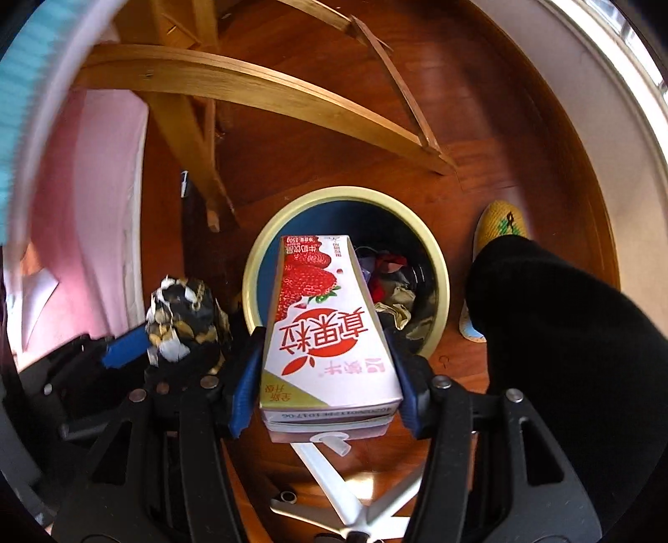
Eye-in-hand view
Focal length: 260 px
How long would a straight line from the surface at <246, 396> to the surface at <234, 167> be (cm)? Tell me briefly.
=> The distance from the surface at <246, 396> to the surface at <234, 167> is 71.7 centimeters.
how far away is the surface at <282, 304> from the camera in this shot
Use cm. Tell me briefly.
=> The camera is separated from the surface at <282, 304> by 12.0 centimeters.
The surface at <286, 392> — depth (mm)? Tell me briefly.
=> The surface at <286, 392> lies at roughly 82 millimeters from the camera.
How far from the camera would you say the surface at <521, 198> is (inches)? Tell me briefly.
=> From where the picture was taken, the surface at <521, 198> is about 17.1 inches away.
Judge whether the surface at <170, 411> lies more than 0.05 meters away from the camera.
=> yes
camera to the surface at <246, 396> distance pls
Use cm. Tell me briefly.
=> The camera is separated from the surface at <246, 396> by 7.8 centimeters.
